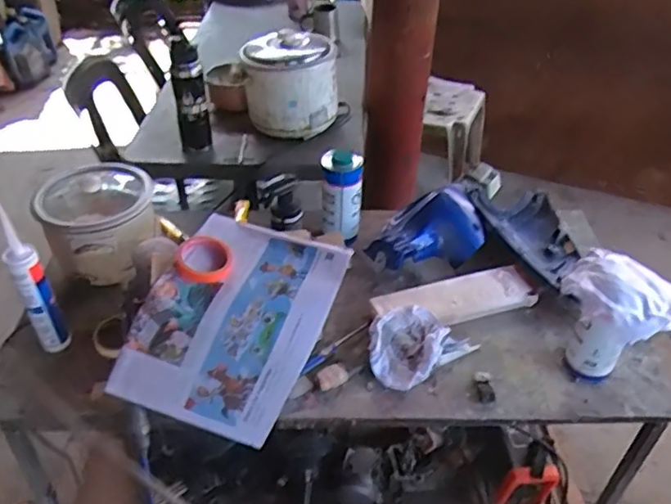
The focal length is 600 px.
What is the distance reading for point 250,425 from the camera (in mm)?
982

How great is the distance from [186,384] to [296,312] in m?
0.208

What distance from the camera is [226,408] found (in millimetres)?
969

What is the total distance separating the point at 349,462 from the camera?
1285 millimetres

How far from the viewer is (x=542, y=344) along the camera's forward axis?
3.686 ft

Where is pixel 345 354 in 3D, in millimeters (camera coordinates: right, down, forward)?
(19, 186, 1083)

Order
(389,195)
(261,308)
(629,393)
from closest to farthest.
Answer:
(261,308)
(629,393)
(389,195)

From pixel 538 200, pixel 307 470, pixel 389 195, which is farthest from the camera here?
pixel 389 195

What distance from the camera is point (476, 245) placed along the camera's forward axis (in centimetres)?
127.6

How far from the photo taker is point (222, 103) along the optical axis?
63.74 inches

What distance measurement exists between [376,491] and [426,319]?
1.424 feet

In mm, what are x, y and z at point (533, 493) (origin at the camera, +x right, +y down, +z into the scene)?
(411, 503, 1241)

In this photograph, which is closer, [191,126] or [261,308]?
[261,308]

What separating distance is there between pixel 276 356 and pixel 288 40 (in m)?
0.858

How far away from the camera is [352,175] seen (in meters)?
1.217

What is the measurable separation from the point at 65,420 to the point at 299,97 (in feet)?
2.805

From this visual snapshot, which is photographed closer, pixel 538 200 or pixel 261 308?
pixel 261 308

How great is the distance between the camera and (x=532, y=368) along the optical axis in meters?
1.082

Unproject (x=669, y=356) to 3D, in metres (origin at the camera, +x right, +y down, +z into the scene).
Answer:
(1.044, 0.326, 1.864)

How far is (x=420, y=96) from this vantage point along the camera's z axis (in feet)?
5.404

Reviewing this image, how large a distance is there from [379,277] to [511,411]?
380mm

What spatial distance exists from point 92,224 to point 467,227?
747mm

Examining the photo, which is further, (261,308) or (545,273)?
(545,273)
